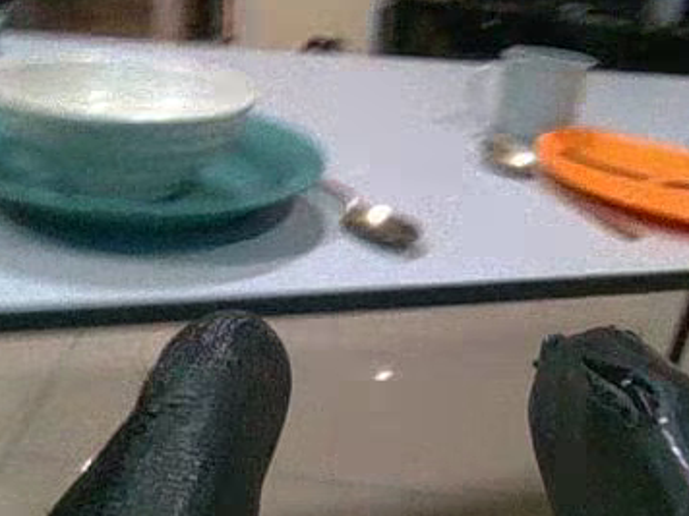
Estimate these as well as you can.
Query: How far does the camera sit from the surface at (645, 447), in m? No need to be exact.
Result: 0.07 m
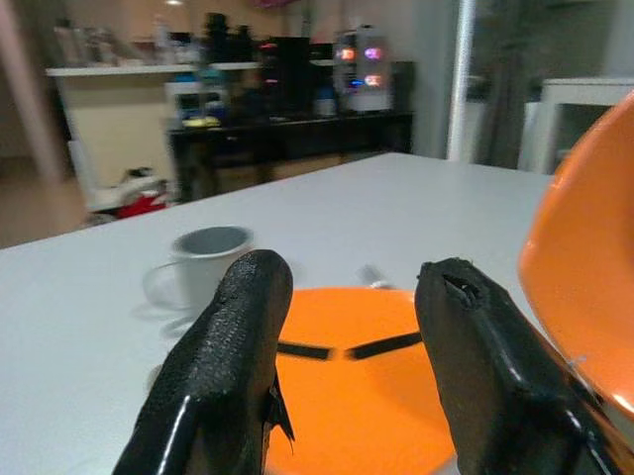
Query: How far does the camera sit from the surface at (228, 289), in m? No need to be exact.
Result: 0.08 m
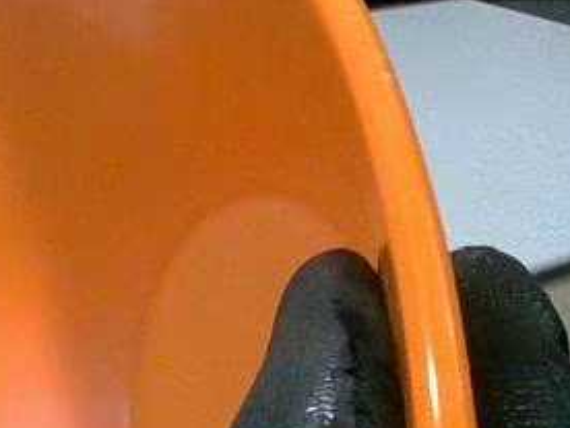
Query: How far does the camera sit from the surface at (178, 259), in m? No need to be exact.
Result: 0.17 m
